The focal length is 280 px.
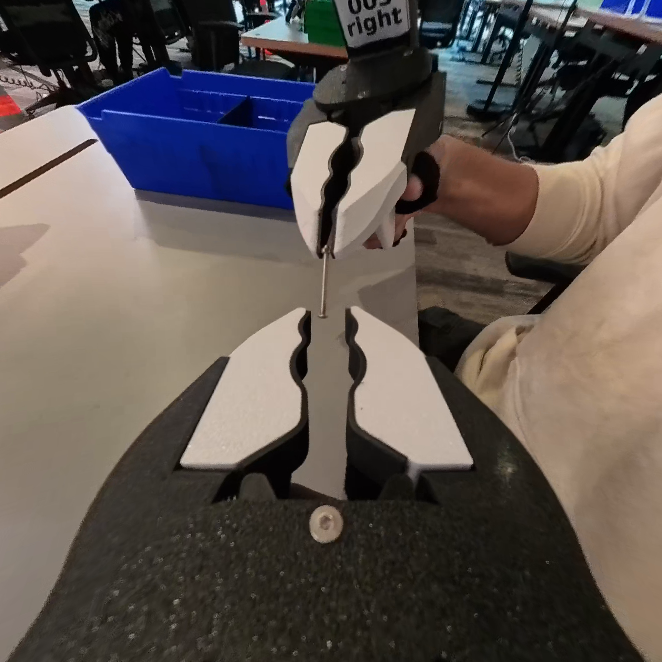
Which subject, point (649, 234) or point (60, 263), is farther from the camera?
point (60, 263)

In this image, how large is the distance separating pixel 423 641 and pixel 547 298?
0.753m

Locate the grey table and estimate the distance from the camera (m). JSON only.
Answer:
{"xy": [107, 286], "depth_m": 0.303}

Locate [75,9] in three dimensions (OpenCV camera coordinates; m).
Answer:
(-1.796, -2.257, 1.952)

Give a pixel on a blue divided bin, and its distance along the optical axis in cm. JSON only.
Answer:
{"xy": [200, 157], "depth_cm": 36.3}

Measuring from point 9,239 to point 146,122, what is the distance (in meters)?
0.221

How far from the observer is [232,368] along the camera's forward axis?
8.9 centimetres

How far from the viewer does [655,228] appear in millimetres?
226

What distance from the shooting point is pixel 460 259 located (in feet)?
5.014

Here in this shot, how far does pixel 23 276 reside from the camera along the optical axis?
305mm

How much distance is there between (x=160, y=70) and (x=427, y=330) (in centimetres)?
60.4

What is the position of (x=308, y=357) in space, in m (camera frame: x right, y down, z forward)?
(-0.021, 0.025, 0.263)

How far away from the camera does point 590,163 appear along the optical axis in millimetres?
303

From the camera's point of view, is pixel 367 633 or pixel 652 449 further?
pixel 652 449

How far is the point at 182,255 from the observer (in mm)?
339

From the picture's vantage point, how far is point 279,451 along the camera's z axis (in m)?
0.067

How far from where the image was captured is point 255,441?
6.7cm

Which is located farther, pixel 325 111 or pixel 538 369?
pixel 538 369

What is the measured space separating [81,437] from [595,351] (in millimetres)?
432

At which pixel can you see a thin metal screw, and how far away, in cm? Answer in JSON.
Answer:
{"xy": [324, 283], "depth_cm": 15.0}
